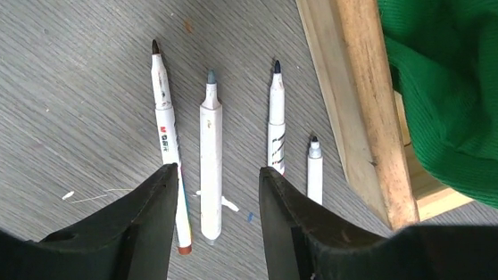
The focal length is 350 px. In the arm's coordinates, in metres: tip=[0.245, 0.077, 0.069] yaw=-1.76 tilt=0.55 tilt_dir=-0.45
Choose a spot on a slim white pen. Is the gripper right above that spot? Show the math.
Slim white pen: pixel (165, 111)
Going straight down, the gripper lands at: (204, 132)
Error right in the image ≈ -0.021 m
Error up in the image ≈ 0.013 m
Image right, in the arm's axes = (cos(yaw), sin(yaw)) = (cos(-1.76), sin(-1.76)) = (-0.188, -0.982)
Image up, in the arm's axes = (-sin(yaw), cos(yaw)) = (0.982, -0.188)
Move = error right × image right + error up × image up = -0.021 × (-0.188, -0.982) + 0.013 × (0.982, -0.188) = (0.017, 0.018) m
Goal = tip + move = (0.245, 0.077) + (0.017, 0.018) = (0.262, 0.095) m
Length of the move = √(0.017² + 0.018²) = 0.025 m
Lined up (within 0.02 m)? 0.025 ≥ 0.02, so no
